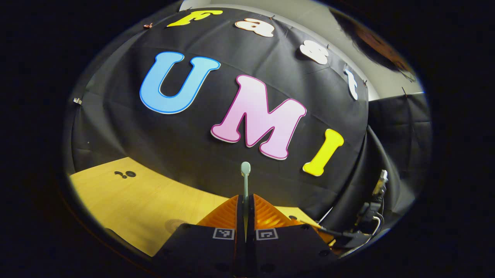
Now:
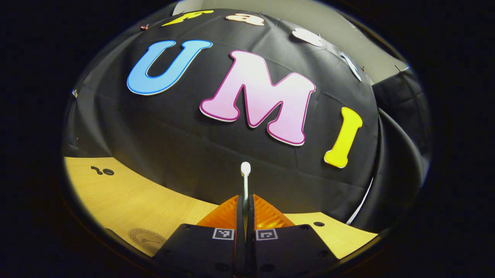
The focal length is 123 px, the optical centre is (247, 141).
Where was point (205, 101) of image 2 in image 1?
[215, 126]
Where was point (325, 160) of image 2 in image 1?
[304, 169]
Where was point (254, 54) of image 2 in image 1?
[257, 79]
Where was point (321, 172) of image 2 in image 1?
[300, 177]
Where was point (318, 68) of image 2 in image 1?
[314, 91]
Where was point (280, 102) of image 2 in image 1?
[273, 127]
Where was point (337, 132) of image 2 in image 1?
[318, 148]
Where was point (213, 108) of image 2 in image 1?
[221, 132]
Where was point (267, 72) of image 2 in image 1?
[265, 100]
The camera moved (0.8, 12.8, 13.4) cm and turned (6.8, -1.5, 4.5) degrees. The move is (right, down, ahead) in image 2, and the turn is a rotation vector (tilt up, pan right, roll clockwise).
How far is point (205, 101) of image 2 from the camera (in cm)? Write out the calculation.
In image 1: (215, 126)
Lens distortion: too large to triangulate
Depth ≈ 33.3 cm
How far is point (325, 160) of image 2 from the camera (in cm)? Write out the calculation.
In image 1: (304, 169)
Lens distortion: too large to triangulate
Depth ≈ 41.4 cm
